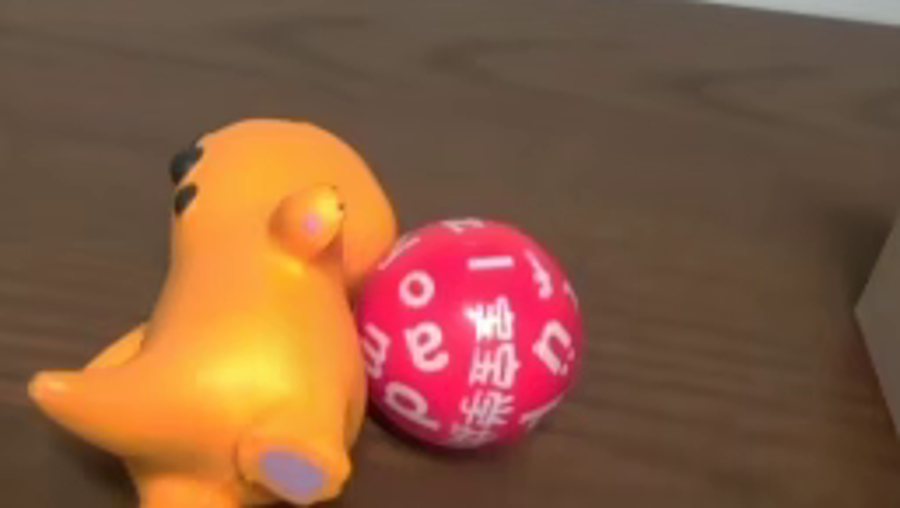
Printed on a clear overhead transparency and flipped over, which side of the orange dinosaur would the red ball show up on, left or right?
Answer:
Left.
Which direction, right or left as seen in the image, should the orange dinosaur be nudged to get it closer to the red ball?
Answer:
Right.
